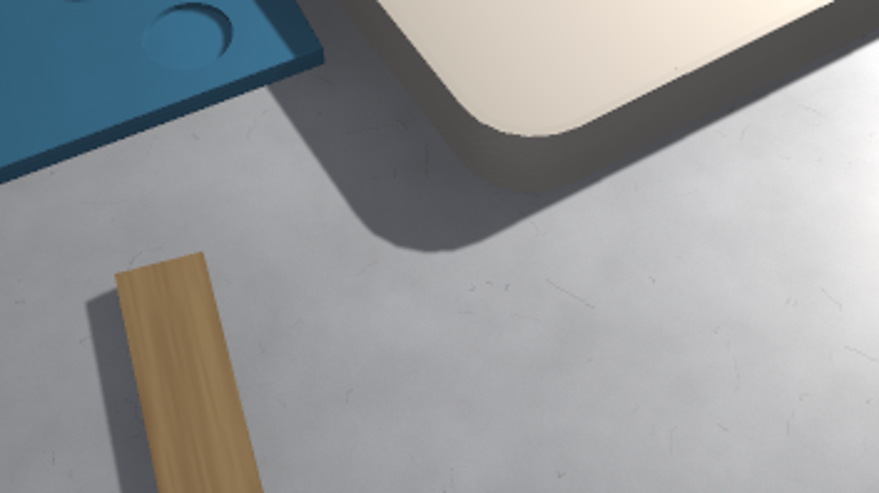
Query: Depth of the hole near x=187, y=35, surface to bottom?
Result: about 3 mm
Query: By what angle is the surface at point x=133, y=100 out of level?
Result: about 1 degree
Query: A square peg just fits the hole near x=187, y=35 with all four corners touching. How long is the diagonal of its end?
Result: about 38 mm
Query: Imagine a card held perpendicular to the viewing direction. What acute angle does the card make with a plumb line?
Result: about 56 degrees
